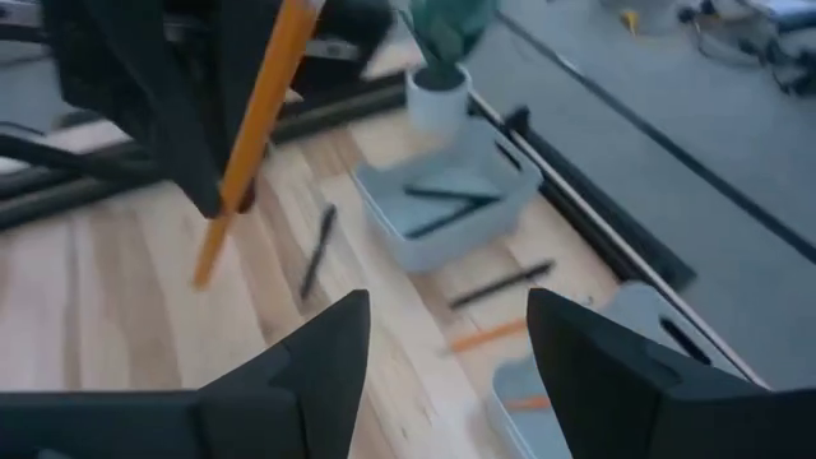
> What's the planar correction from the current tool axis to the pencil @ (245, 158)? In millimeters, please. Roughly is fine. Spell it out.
Fifty-six millimetres to the left and thirty-four millimetres up
